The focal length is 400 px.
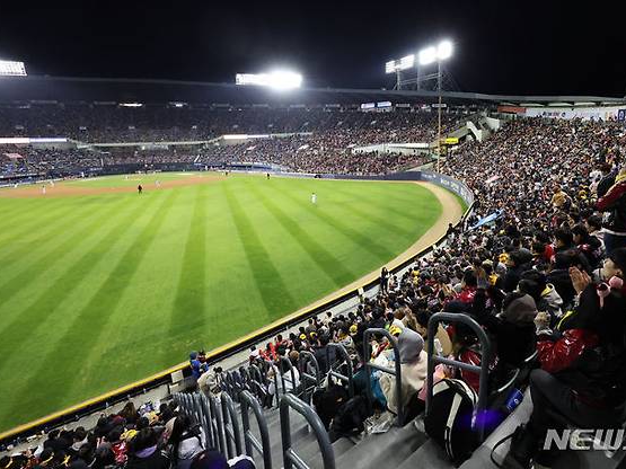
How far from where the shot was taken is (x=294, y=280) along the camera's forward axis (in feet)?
56.6

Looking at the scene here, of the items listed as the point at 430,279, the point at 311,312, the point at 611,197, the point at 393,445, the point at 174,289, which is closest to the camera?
the point at 393,445

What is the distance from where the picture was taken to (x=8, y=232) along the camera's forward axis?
26.6 metres

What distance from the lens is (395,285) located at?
1428cm

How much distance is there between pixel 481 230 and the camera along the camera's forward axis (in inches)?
625

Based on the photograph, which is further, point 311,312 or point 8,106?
point 8,106

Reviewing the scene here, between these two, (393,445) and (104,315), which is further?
(104,315)

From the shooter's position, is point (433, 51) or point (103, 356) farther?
point (433, 51)

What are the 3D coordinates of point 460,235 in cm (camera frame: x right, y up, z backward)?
(715, -3, -1886)

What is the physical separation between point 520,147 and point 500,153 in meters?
1.92

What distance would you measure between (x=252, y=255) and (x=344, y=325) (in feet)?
37.7

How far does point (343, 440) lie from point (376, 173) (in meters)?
48.8

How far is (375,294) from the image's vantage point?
1500 cm

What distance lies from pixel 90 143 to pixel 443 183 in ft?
222

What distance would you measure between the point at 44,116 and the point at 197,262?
74.8 metres

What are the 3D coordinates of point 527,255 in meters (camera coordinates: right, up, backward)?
(3.25, -0.32, -5.88)

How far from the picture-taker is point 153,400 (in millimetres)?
10344

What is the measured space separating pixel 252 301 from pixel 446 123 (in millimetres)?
53281

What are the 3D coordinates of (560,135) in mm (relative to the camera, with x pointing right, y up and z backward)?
(19979, 7975, -31288)

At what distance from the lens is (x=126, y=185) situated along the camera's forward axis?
50.8 m

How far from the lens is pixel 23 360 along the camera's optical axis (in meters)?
12.2

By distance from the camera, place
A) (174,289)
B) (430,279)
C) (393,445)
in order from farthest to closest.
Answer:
(174,289), (430,279), (393,445)

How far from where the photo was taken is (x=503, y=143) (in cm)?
3956
